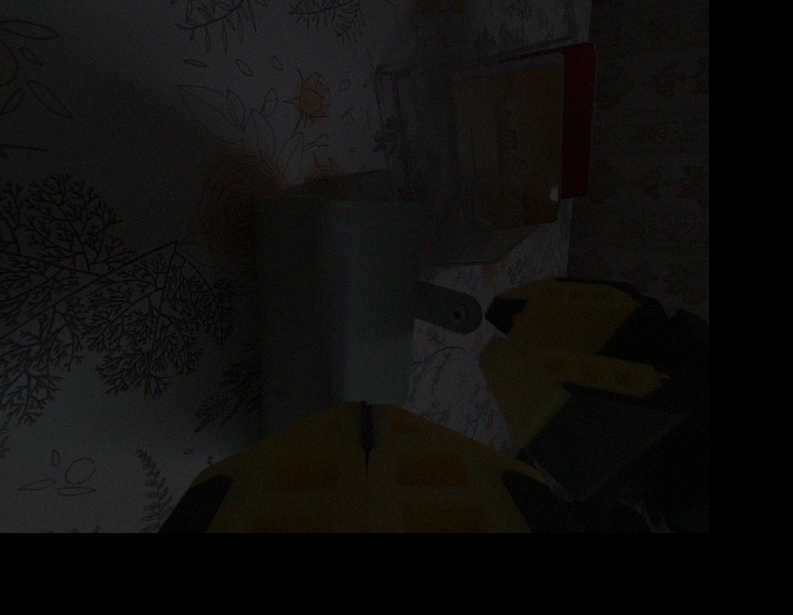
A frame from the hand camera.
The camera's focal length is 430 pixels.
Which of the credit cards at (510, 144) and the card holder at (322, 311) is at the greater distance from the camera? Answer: The credit cards
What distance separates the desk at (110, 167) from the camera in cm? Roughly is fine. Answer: 11 centimeters
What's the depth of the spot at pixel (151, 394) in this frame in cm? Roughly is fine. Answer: 13 centimeters
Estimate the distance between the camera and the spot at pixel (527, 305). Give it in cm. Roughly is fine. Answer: 21 centimeters
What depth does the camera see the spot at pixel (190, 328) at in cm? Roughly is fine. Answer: 14 centimeters
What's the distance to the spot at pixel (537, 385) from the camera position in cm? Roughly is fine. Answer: 16 centimeters
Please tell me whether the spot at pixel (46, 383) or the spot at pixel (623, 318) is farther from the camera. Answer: The spot at pixel (623, 318)
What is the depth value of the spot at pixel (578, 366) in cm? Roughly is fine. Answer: 16 centimeters
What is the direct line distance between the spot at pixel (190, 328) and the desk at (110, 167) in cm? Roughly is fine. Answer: 5 centimeters
